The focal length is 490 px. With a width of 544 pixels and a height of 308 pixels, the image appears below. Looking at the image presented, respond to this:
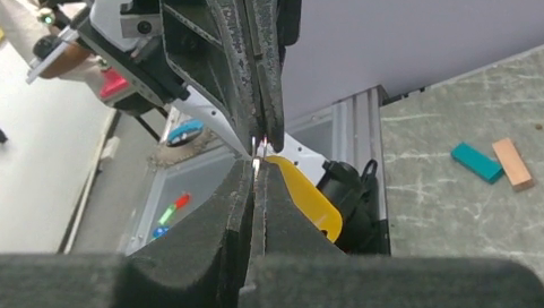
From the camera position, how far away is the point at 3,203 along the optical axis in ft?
8.26

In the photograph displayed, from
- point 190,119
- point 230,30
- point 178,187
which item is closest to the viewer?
point 230,30

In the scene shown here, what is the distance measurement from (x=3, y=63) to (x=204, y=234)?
10.343 feet

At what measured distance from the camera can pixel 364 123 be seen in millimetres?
846

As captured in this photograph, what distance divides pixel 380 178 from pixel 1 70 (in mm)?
2686

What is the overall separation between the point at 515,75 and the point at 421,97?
147 mm

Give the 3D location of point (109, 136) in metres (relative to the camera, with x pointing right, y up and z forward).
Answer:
(-1.085, 0.121, 3.282)

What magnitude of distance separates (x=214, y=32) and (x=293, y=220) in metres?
0.10

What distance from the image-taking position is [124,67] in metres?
0.52

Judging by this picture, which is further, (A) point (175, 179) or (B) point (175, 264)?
(A) point (175, 179)

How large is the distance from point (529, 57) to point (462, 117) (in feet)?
0.46

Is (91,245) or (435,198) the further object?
(91,245)

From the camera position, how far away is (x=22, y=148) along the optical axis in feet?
8.88

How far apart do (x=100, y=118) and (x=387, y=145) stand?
9.295ft

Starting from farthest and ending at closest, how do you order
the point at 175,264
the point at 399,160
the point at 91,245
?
1. the point at 91,245
2. the point at 399,160
3. the point at 175,264

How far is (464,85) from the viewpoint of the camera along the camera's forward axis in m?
0.78

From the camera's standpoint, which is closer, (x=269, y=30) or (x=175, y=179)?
(x=269, y=30)

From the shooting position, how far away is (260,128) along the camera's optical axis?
155mm

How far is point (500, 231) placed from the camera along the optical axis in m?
0.60

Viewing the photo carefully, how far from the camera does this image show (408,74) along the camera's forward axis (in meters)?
0.85

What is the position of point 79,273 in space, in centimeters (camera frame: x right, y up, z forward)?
(-1.3, -0.8, 3.4)

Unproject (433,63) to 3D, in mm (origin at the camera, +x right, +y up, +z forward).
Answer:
(277, 154, 828)

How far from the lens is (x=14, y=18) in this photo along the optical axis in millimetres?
1397
